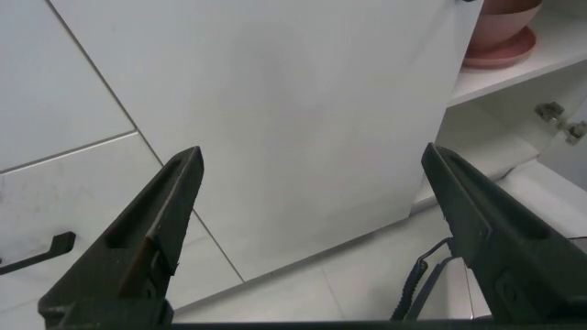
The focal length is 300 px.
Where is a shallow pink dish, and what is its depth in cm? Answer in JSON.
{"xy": [512, 50], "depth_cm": 47.1}
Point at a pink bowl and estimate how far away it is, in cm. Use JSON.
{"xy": [498, 27], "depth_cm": 45.3}
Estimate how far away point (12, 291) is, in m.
0.377
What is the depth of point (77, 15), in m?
0.193
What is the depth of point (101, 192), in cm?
30.8
